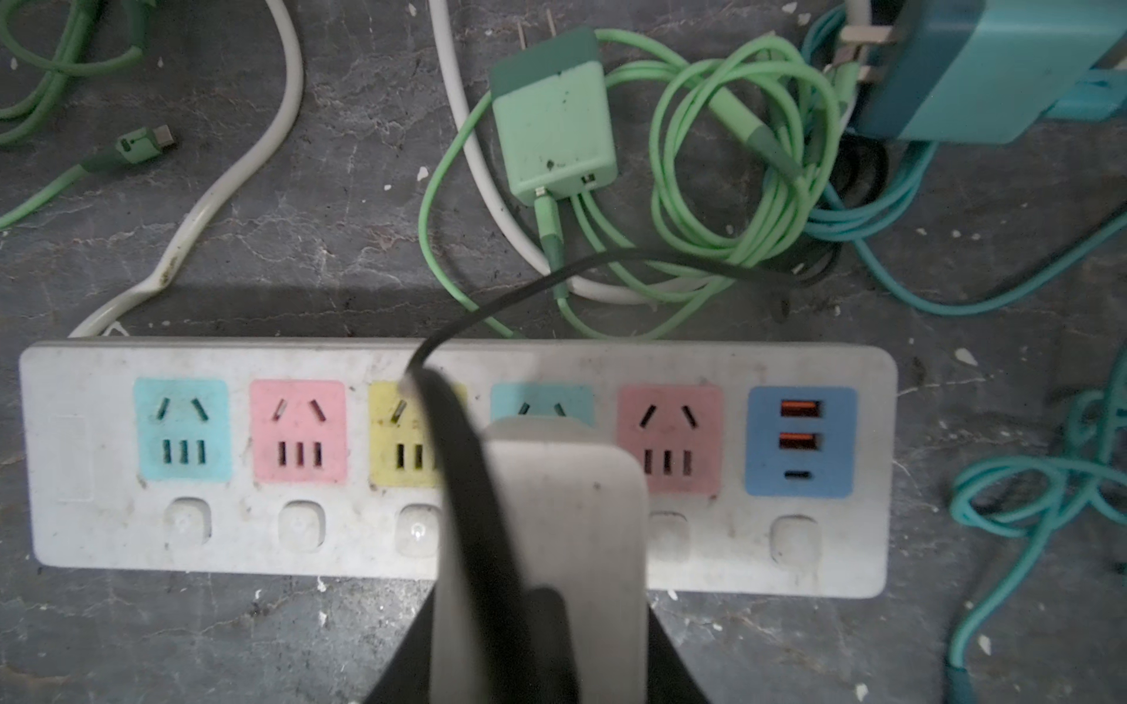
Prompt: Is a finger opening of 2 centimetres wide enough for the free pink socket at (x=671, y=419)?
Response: no

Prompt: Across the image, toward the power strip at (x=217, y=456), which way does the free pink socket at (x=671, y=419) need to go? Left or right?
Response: left

